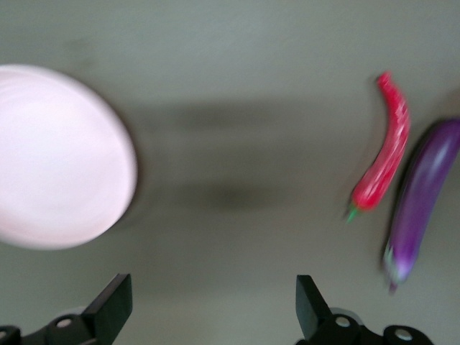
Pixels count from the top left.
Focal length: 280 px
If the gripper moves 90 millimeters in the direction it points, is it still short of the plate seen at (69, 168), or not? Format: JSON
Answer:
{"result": true}
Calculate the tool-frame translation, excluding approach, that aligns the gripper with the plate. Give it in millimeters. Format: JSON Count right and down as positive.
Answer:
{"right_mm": -176, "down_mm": -57}
